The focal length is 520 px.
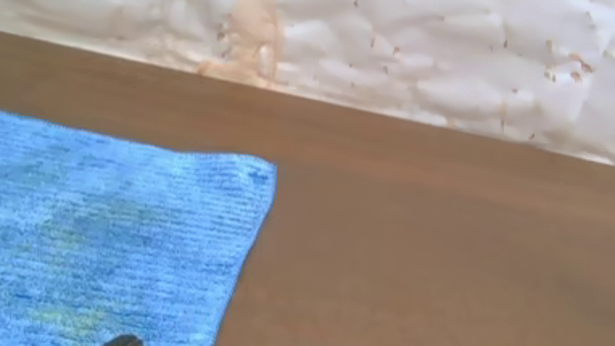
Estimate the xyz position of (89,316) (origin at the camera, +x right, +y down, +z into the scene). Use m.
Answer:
(-0.117, 0.078, 0.299)

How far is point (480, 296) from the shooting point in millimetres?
362

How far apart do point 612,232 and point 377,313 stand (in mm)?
278

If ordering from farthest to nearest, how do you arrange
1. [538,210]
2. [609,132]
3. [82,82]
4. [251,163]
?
[609,132], [82,82], [538,210], [251,163]

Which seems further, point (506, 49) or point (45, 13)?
point (45, 13)

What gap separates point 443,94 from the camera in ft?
1.928

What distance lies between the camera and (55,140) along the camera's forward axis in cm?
43.8

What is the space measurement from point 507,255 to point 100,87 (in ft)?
1.348

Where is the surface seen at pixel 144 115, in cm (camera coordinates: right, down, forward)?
(-14.9, -5.4, 50.3)

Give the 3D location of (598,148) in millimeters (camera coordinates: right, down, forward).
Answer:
(352, -29, 594)

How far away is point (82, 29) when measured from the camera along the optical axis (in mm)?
601

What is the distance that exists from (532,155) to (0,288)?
1.678 feet

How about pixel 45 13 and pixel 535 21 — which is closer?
pixel 535 21

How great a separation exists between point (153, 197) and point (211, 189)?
43 millimetres

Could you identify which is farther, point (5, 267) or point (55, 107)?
point (55, 107)

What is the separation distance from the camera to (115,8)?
1.929ft

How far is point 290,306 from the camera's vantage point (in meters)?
0.329

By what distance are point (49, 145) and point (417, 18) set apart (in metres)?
0.371

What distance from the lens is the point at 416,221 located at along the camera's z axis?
42.8cm

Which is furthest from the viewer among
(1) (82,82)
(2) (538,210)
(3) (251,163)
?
(1) (82,82)

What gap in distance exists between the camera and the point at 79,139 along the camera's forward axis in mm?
446

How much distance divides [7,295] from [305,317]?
0.539 ft

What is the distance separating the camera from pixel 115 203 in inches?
15.14
